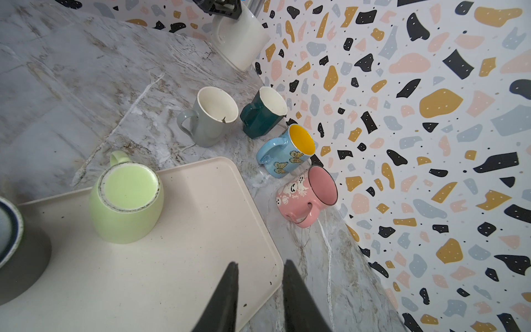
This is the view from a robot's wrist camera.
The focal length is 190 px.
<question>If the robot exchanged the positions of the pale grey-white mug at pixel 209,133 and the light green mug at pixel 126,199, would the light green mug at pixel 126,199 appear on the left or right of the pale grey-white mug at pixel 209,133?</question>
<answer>right</answer>
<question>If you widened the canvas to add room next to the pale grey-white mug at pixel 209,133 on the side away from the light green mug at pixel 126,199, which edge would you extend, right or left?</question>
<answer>right</answer>
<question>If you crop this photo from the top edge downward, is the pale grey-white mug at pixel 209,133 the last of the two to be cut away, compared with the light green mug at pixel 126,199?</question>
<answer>no</answer>
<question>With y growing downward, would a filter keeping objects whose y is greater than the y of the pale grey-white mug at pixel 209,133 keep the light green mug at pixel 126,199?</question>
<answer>yes</answer>
